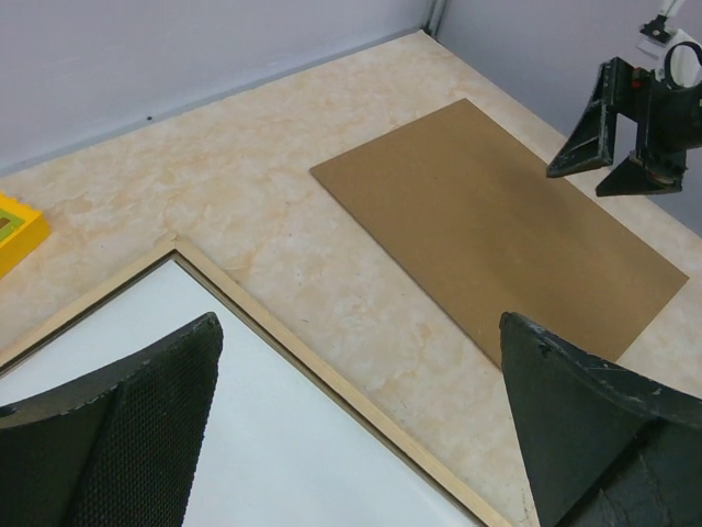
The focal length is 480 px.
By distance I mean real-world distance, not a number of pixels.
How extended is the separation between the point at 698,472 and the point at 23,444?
3.46 inches

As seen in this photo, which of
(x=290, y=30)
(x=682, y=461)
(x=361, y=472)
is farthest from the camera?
(x=290, y=30)

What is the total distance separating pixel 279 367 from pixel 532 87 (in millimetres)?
652

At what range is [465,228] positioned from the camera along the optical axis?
0.589 meters

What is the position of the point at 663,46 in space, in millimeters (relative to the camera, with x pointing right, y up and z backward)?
(306, 212, -453)

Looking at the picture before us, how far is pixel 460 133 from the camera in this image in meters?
0.693

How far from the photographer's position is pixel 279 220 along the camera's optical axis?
555 millimetres

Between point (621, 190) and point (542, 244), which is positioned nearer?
point (621, 190)

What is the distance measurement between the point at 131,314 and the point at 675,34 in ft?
1.941

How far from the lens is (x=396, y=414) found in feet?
1.459

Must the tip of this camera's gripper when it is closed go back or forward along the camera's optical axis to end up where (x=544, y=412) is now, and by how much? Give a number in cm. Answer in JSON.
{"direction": "back", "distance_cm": 3.9}

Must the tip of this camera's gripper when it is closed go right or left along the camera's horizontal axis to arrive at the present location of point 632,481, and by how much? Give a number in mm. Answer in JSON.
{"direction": "right", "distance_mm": 43}

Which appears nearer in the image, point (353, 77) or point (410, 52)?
point (353, 77)

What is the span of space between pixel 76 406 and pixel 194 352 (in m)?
0.047

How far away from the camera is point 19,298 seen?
17.94 inches

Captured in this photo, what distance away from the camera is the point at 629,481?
0.076 meters

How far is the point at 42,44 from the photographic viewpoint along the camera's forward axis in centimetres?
49.6

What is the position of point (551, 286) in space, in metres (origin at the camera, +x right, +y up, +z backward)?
(0.238, -0.027, -0.557)

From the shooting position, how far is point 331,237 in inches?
21.72

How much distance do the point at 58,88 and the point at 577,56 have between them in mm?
716

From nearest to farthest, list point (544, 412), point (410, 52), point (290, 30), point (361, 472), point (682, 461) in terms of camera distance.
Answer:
point (682, 461)
point (544, 412)
point (361, 472)
point (290, 30)
point (410, 52)

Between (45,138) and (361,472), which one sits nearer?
(361,472)

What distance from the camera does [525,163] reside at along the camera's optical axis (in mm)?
676

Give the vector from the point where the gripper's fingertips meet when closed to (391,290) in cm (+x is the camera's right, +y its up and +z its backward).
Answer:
(4.1, -1.0, -37.3)

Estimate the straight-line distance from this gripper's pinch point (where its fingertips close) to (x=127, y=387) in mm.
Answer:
75

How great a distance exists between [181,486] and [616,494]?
96 mm

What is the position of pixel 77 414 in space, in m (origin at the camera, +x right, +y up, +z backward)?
(-0.043, -0.024, -0.074)
